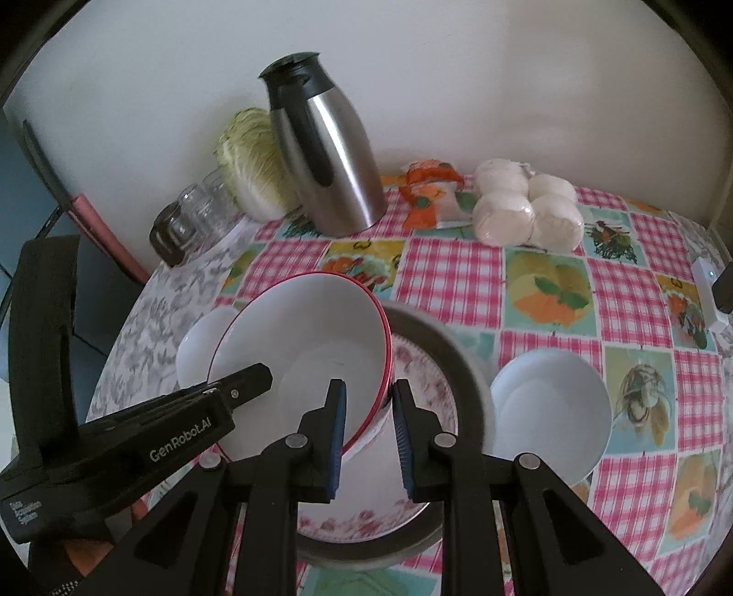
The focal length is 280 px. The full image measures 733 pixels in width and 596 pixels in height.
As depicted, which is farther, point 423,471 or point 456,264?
point 456,264

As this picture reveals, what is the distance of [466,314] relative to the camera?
29.2cm

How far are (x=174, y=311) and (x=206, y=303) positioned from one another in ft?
0.31

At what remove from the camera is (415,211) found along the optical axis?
348mm

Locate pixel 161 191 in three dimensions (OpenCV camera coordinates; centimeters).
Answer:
(-68.1, -41.1, 68.8)

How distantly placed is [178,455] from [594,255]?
0.45 metres

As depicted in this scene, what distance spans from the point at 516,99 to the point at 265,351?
1.633 feet

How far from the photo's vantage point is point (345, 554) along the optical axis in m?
0.15

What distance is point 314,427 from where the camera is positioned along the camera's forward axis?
0.278 ft

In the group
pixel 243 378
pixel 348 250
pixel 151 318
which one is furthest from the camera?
pixel 151 318

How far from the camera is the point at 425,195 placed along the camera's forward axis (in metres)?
0.35

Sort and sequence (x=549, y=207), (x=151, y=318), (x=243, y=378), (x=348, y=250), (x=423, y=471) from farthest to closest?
1. (x=151, y=318)
2. (x=348, y=250)
3. (x=549, y=207)
4. (x=243, y=378)
5. (x=423, y=471)

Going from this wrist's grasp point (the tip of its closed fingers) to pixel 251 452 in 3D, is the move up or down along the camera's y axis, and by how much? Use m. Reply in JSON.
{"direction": "down", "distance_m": 0.037}

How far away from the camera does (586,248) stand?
0.29 m

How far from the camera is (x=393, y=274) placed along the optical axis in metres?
0.35

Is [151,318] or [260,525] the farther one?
[151,318]

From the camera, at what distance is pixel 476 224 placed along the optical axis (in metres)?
0.31

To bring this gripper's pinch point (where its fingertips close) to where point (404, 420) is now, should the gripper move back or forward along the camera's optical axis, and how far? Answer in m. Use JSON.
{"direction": "back", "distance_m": 0.039}

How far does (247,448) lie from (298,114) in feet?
0.95

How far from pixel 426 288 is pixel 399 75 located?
1.183 feet

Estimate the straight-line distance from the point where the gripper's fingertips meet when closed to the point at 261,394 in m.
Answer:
0.07

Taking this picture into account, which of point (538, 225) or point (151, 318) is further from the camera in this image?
point (151, 318)

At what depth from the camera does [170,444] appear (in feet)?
0.23

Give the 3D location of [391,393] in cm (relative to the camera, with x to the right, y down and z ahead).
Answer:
(1.1, 3.3, 11.4)

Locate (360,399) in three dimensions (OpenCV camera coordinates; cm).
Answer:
(-0.2, 4.6, 15.0)

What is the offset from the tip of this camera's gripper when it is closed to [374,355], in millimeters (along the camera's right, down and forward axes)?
(4, -14, 27)

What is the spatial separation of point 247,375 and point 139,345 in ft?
1.58
